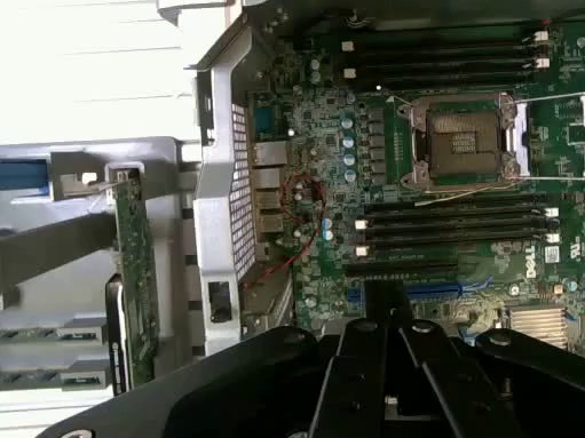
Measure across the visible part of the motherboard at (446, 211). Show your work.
True size ≈ 23.6 cm
Endpoints: (440, 29), (451, 323)
Size in pixels = sqrt((451 - 440)^2 + (323 - 29)^2) = 294 px
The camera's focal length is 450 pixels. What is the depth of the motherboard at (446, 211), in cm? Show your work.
Depth = focal length * true size / size in pixels = 450 * 23.6 / 294 = 36.1 cm
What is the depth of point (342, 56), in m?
0.343
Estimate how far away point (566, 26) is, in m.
0.356
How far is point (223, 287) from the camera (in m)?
0.210
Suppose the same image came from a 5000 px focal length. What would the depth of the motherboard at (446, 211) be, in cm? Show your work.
Depth = focal length * true size / size in pixels = 5000 * 23.6 / 294 = 401.4 cm
